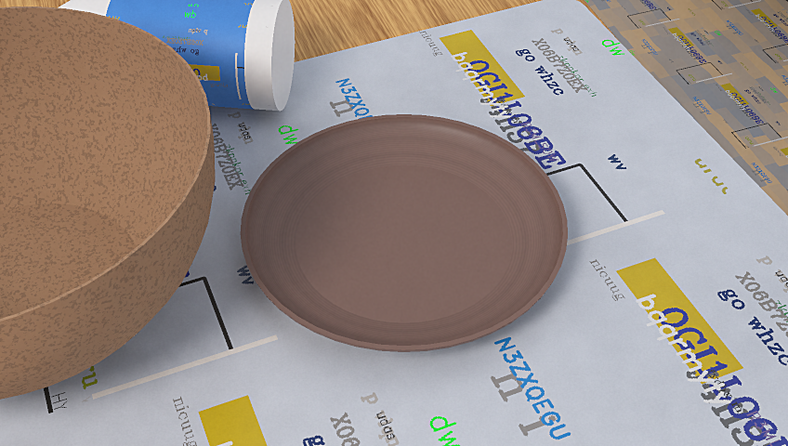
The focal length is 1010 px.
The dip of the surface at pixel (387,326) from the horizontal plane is 17°.
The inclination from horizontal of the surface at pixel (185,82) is 88°.
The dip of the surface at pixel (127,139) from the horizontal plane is 58°.
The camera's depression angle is 46°.
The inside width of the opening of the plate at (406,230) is 16 cm.
